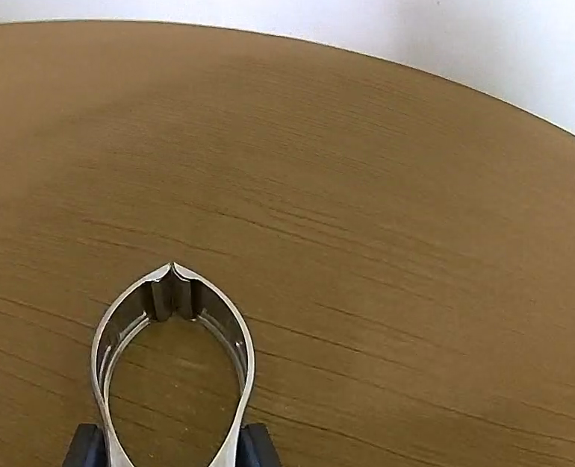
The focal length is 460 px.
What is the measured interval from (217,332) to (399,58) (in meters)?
0.27

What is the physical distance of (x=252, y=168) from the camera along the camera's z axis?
188mm

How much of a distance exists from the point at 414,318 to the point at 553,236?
10.6cm

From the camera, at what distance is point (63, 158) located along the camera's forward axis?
180 mm

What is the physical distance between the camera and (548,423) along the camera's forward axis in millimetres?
124

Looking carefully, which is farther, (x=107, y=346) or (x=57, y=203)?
(x=57, y=203)

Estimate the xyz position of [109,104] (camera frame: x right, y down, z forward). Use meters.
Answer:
(-0.087, -0.069, 0.217)

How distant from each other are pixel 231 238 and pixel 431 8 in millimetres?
244

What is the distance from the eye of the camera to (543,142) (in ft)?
0.89

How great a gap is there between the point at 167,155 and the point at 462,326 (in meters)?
0.13

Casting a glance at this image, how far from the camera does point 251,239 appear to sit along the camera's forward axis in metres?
0.16

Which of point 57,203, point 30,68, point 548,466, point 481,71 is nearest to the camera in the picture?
point 548,466

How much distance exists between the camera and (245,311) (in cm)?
13.6

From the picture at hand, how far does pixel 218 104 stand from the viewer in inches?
8.85

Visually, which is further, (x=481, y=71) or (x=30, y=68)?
(x=481, y=71)

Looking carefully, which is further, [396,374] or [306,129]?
[306,129]

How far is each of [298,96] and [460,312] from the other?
0.474 ft

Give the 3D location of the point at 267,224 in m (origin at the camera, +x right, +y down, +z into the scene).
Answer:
(-0.007, -0.003, 0.164)

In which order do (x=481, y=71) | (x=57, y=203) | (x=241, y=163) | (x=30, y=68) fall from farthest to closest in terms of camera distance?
(x=481, y=71), (x=30, y=68), (x=241, y=163), (x=57, y=203)

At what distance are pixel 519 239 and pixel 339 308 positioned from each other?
102 millimetres

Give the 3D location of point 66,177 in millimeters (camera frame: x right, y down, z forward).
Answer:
(-88, -26, 171)

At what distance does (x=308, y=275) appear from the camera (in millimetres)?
150

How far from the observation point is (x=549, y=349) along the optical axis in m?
0.15
